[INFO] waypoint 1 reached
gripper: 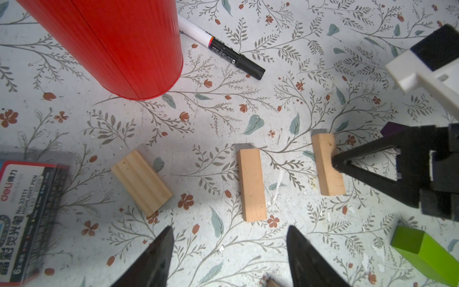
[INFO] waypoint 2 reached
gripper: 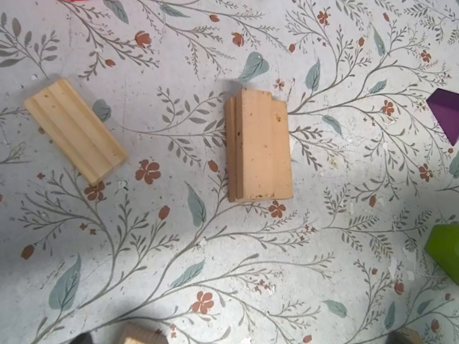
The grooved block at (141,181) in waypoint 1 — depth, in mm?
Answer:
163
